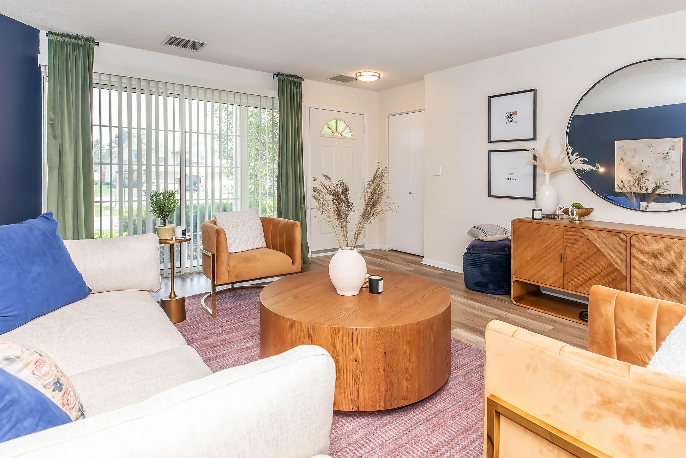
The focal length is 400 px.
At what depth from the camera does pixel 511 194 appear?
4.38m

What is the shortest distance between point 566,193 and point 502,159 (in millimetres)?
801

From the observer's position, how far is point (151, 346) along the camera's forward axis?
165cm

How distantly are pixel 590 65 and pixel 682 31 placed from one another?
659 millimetres

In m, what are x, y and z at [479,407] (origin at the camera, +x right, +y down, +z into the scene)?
(0.68, 0.89, 2.00)

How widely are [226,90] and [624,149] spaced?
4255 mm

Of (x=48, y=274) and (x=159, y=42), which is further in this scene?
(x=159, y=42)

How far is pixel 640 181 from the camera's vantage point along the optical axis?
3.38m

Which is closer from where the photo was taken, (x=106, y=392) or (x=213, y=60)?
(x=106, y=392)

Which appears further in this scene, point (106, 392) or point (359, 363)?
point (359, 363)

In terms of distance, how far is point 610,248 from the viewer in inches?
120

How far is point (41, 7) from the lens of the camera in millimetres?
3246

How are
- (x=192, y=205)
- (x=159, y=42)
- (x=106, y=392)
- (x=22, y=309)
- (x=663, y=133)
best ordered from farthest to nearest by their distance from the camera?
1. (x=192, y=205)
2. (x=159, y=42)
3. (x=663, y=133)
4. (x=22, y=309)
5. (x=106, y=392)

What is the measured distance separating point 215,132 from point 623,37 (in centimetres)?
430

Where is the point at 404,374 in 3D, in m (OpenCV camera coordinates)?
(0.29, 0.70, 1.93)

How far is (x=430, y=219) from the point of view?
17.5 feet

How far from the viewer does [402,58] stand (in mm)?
4559

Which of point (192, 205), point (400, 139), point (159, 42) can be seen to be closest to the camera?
point (159, 42)

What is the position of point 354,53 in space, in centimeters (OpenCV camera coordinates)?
(12, -192, 440)

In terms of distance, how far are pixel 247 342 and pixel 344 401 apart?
1.14 m

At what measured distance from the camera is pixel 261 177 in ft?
17.7

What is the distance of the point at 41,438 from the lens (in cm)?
57

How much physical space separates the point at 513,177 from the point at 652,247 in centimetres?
171
